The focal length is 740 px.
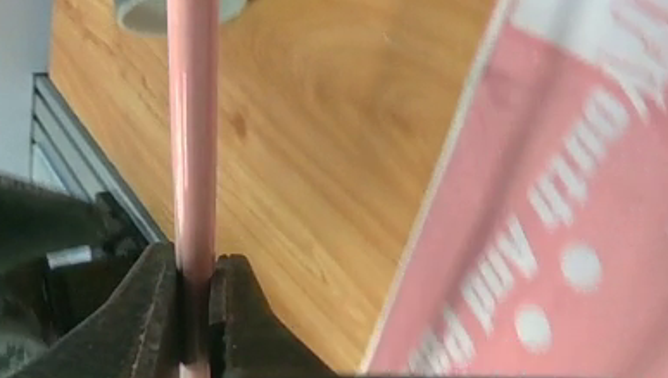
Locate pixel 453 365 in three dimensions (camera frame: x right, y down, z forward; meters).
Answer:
(0.038, 0.057, 0.249)

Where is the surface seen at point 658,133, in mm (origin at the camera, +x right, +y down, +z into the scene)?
(76, -13, 188)

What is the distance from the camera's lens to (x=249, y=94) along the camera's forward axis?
1.276 feet

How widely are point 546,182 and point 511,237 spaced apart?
0.020 meters

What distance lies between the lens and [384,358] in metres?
0.287

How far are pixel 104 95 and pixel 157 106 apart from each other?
4.02 inches

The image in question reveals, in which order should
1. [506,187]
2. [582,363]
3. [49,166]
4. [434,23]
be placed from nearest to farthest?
[582,363] → [506,187] → [434,23] → [49,166]

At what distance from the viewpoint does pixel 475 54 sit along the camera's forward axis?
266 millimetres

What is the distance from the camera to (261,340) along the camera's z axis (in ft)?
0.308

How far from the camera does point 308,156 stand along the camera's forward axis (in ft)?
1.157

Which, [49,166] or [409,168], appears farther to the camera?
[49,166]

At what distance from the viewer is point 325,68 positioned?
1.095 ft

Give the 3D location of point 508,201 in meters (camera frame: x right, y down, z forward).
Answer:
(0.052, 0.004, 0.237)

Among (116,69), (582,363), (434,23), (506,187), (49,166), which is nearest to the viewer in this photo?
(582,363)

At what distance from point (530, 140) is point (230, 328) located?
0.154m

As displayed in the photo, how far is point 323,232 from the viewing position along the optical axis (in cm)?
34.9

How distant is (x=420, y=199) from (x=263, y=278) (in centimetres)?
13.3

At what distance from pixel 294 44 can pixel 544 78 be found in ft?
0.510

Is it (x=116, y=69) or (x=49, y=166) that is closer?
(x=116, y=69)

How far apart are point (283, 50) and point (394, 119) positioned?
0.085 meters

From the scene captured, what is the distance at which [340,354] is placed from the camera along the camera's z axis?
0.348 meters

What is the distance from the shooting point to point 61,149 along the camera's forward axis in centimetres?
66.4
